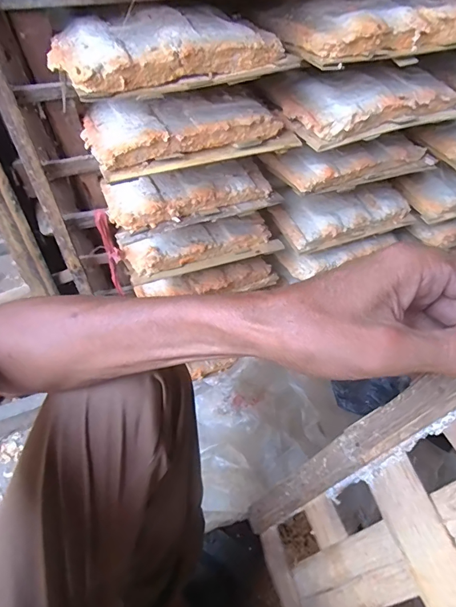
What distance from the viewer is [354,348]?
7.42 inches

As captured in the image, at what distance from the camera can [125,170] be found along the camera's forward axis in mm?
421

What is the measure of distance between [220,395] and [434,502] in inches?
20.28

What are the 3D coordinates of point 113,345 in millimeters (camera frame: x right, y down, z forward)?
(-80, 29, 273)

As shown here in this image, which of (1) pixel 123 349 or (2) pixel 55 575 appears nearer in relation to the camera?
(1) pixel 123 349

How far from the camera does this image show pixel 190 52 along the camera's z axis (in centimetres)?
35.8

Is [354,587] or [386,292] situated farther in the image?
[354,587]

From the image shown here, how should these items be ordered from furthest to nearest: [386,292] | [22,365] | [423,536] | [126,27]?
[126,27]
[22,365]
[423,536]
[386,292]

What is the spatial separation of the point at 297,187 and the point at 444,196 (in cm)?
29.0

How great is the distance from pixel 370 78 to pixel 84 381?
0.485 meters

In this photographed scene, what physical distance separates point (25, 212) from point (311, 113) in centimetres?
37.7

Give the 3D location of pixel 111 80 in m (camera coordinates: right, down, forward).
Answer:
(-0.105, -0.201, 0.349)

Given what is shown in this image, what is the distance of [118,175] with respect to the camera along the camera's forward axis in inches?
16.44

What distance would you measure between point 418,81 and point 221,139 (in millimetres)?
275

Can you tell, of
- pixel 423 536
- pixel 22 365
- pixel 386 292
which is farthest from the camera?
pixel 22 365

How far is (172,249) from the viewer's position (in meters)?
0.551

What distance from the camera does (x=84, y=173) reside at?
49.3 centimetres

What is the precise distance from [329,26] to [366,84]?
0.097m

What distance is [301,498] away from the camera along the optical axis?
314mm

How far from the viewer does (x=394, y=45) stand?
415 millimetres

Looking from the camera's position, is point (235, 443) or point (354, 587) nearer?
point (354, 587)

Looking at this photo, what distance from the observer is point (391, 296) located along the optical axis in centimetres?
19.9

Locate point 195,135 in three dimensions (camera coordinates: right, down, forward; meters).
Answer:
(-0.036, -0.184, 0.425)
